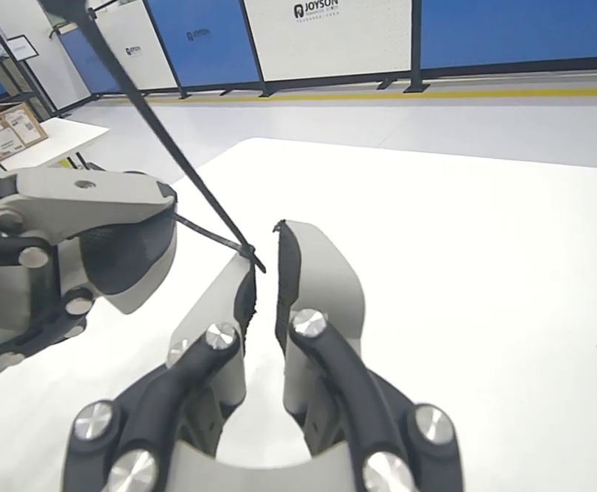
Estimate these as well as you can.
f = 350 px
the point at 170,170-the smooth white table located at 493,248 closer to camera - the smooth white table located at 493,248
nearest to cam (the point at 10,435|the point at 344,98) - the point at 10,435
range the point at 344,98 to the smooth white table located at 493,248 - 233 centimeters
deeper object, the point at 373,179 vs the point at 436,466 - the point at 373,179
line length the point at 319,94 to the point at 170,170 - 127 centimeters
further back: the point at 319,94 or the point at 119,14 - the point at 119,14
